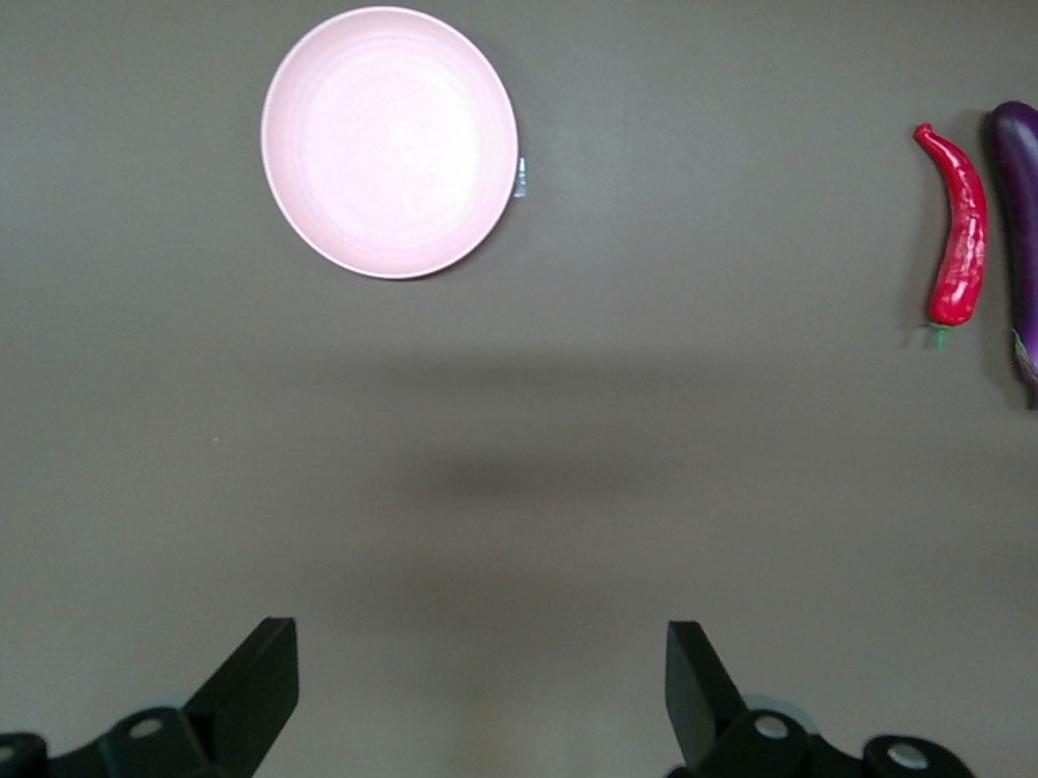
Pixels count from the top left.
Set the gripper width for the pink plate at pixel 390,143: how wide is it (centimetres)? 20.1 centimetres
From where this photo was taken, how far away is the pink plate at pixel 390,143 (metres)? 0.501 metres
